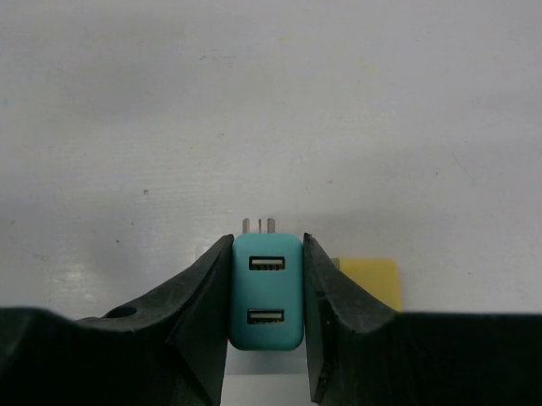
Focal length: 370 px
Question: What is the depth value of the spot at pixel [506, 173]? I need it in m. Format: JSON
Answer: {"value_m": 0.231}

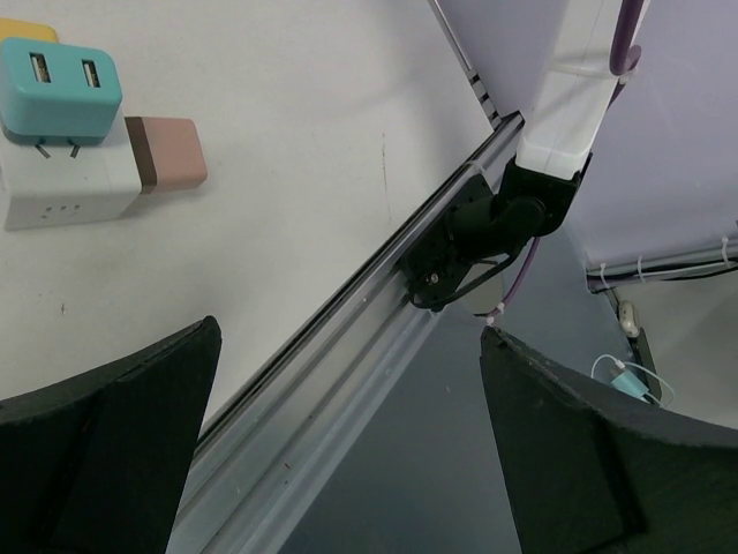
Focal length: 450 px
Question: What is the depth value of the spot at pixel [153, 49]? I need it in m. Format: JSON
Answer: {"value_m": 0.319}

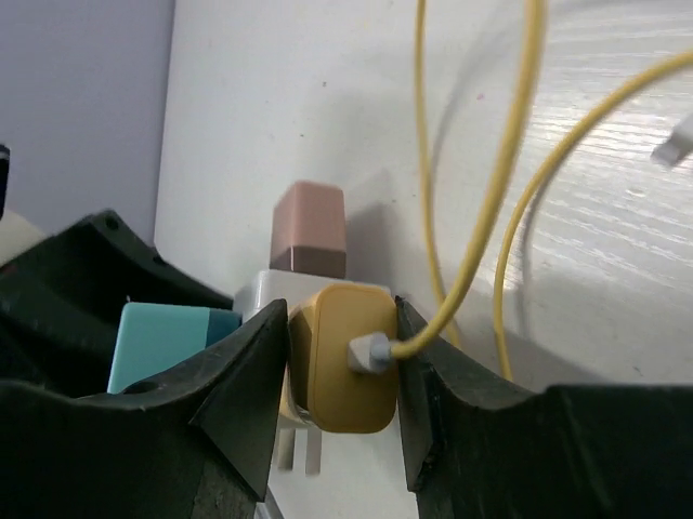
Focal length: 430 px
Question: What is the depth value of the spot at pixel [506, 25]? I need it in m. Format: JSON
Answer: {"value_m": 0.150}

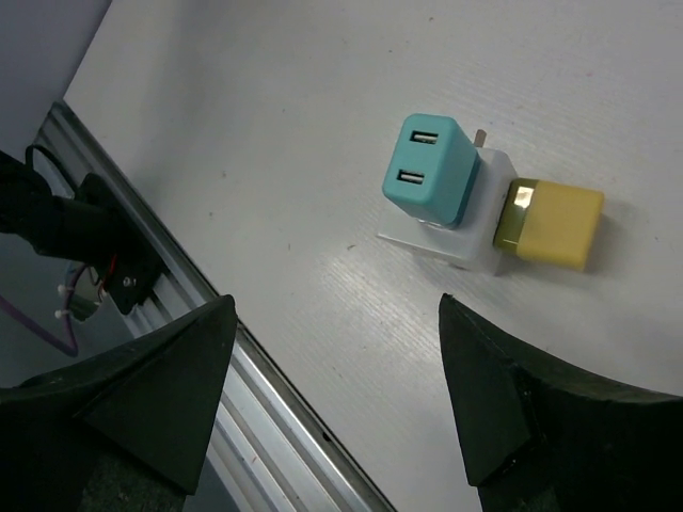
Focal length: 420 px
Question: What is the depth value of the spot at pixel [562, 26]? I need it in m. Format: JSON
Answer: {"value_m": 0.259}

